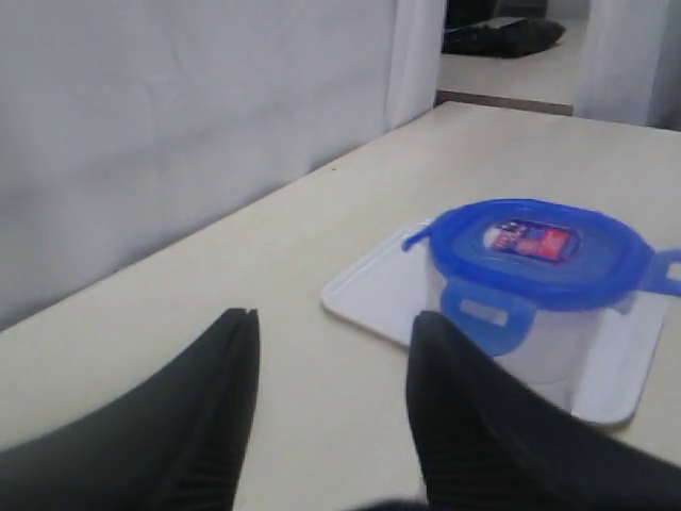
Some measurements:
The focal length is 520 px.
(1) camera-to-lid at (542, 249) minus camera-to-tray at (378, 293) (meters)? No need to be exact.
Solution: roughly -0.28 meters
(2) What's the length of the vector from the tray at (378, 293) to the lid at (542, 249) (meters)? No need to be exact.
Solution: roughly 0.29 meters
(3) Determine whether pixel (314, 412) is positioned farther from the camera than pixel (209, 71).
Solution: nope
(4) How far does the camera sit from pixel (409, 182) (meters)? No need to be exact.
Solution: roughly 0.74 meters
